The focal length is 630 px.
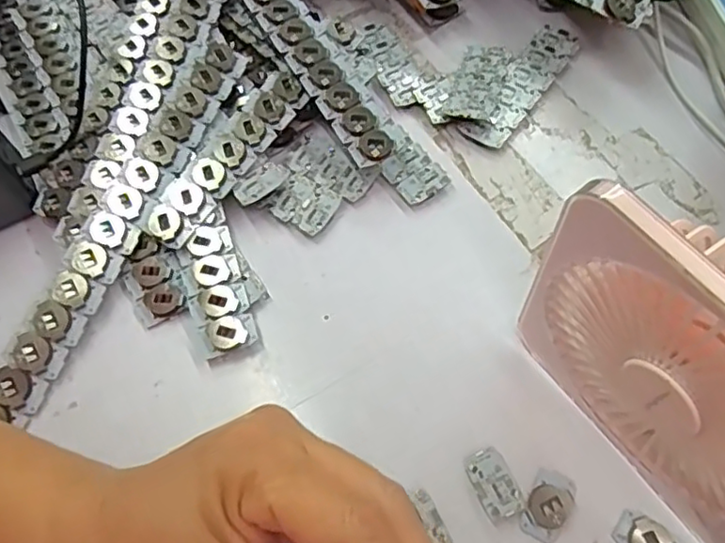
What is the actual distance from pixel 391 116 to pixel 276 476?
254mm

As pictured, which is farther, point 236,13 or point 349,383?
point 236,13

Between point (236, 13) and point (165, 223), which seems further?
point (236, 13)

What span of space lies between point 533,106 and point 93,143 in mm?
262

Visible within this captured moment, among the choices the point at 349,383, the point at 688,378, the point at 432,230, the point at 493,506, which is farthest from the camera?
the point at 432,230

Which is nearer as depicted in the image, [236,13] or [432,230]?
[432,230]

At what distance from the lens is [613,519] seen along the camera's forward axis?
277mm

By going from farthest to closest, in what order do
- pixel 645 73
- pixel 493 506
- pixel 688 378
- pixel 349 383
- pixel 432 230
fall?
pixel 645 73 > pixel 432 230 > pixel 349 383 > pixel 493 506 > pixel 688 378

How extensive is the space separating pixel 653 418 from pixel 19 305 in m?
0.320

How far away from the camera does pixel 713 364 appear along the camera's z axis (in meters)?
0.224

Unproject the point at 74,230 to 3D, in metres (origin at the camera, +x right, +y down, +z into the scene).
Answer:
(-0.155, -0.022, 0.346)

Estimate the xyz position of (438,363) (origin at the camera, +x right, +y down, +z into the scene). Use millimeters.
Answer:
(38, 46, 315)

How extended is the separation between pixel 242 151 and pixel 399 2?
0.565 feet

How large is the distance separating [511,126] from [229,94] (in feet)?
0.560

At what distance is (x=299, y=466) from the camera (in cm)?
18.9

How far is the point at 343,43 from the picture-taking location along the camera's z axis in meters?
0.389

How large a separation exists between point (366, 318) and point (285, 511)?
0.158m

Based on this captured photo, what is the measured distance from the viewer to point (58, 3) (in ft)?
1.405

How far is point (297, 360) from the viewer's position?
0.324 meters

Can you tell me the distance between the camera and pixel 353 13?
1.427 feet

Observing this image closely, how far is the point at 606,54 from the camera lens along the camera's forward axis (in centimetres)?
40.2

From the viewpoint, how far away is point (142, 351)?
33.1cm

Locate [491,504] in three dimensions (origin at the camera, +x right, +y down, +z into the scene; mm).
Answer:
(57, 104, 279)
